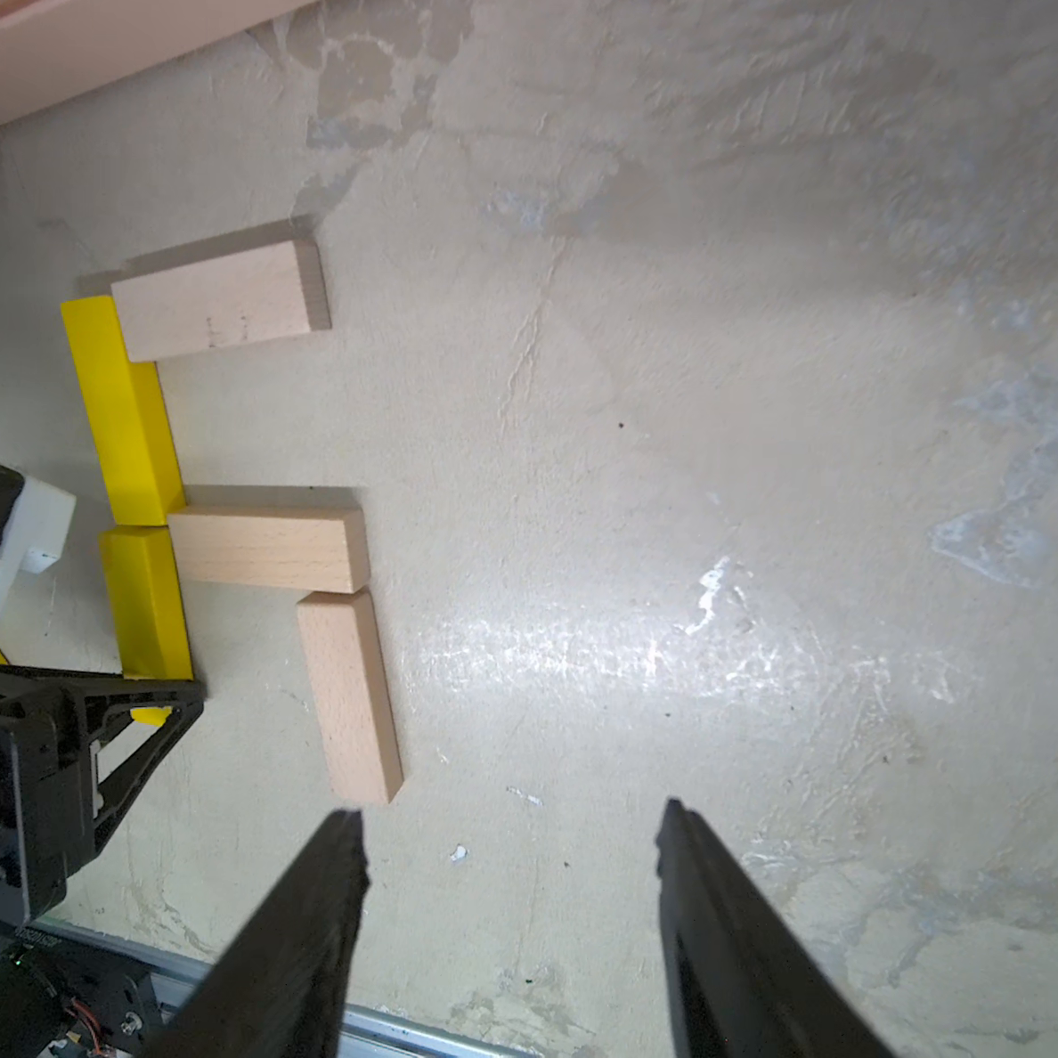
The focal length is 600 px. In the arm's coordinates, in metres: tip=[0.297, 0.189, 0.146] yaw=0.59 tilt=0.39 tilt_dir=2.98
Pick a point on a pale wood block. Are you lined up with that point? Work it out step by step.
Pale wood block: pixel (339, 625)
Spot straight below the gripper: (621, 594)
Gap right in the picture ≈ -0.113 m
Gap up in the picture ≈ -0.022 m
Picture right, in the arm's axes = (cos(yaw), sin(yaw)) = (cos(0.59), sin(0.59)) = (0.831, 0.556)
Picture up, in the arm's axes = (-sin(yaw), cos(yaw)) = (-0.556, 0.831)
Move = gap right × picture right + gap up × picture up = -0.113 × (0.831, 0.556) + (-0.022) × (-0.556, 0.831) = (-0.082, -0.081) m
Goal = tip + move = (0.297, 0.189) + (-0.082, -0.081) = (0.215, 0.108) m
Distance to move = √((-0.082)² + (-0.081)²) = 0.115 m
Lined up (within 0.02 m)? 0.115 ≥ 0.02, so no
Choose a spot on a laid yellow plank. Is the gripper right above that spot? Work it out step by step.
Laid yellow plank: pixel (120, 387)
Spot straight below the gripper: (621, 594)
Gap right in the picture ≈ -0.210 m
Gap up in the picture ≈ 0.067 m
Picture right, in the arm's axes = (cos(yaw), sin(yaw)) = (cos(0.59), sin(0.59)) = (0.831, 0.556)
Picture up, in the arm's axes = (-sin(yaw), cos(yaw)) = (-0.556, 0.831)
Move = gap right × picture right + gap up × picture up = -0.210 × (0.831, 0.556) + 0.067 × (-0.556, 0.831) = (-0.212, -0.061) m
Goal = tip + move = (0.297, 0.189) + (-0.212, -0.061) = (0.085, 0.128) m
Distance to move = √((-0.212)² + (-0.061)²) = 0.221 m
Lined up (within 0.02 m)? 0.221 ≥ 0.02, so no
